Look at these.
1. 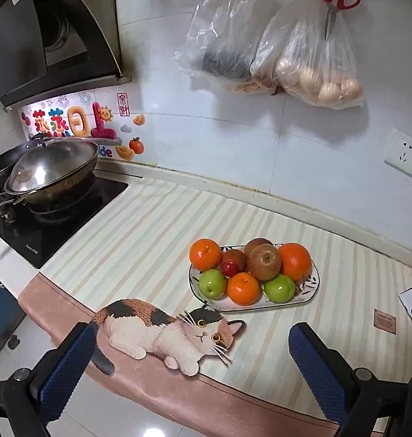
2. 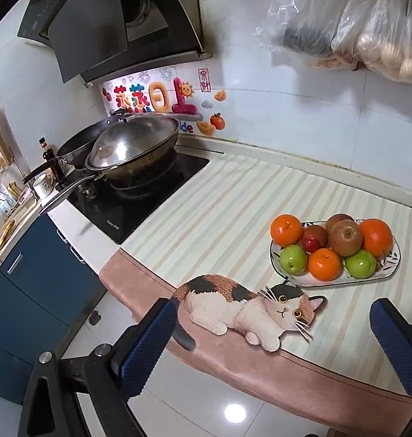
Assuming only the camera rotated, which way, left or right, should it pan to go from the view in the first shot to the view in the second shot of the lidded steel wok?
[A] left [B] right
A

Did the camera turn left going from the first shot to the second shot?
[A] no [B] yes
B

